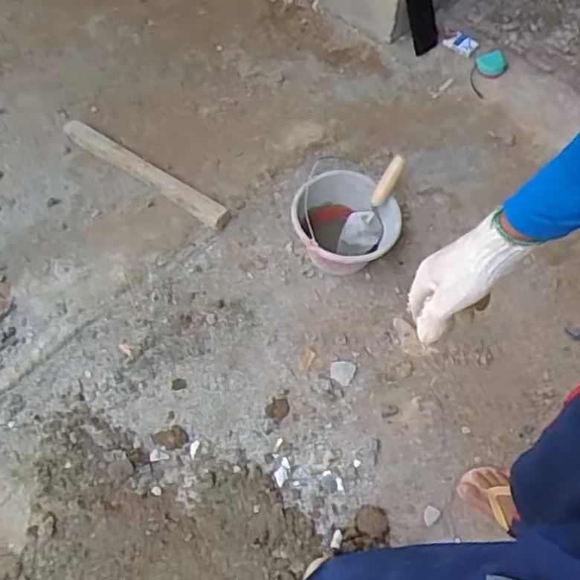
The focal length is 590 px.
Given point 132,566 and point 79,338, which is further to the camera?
point 79,338

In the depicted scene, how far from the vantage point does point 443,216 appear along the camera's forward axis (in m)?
1.500

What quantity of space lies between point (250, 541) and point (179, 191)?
0.864 meters

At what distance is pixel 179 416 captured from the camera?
1.290 meters

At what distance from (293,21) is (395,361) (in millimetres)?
1194

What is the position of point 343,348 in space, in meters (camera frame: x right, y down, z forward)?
(0.121, 0.132, 1.337)

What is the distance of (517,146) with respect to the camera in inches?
63.05

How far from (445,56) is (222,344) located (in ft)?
3.618

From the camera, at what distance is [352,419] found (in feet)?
4.163

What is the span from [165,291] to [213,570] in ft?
2.059

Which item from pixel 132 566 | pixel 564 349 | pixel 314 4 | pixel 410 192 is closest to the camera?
pixel 132 566

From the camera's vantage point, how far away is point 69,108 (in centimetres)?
177.6

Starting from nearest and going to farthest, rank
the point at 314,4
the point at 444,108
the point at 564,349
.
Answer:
the point at 564,349 < the point at 444,108 < the point at 314,4

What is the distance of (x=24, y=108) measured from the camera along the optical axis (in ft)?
5.842

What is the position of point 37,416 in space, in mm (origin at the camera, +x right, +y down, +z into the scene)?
(-552, 276, 1288)

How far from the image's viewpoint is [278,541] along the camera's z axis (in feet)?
3.772

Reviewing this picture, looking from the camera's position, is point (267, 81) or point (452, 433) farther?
point (267, 81)

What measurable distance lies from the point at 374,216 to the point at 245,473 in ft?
2.155

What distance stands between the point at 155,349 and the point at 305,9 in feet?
4.045

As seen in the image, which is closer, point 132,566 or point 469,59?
point 132,566

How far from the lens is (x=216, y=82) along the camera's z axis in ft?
5.828

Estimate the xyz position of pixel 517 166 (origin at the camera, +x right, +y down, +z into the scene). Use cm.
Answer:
(60.5, -33.0, 156.8)

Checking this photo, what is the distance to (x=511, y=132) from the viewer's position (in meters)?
1.621
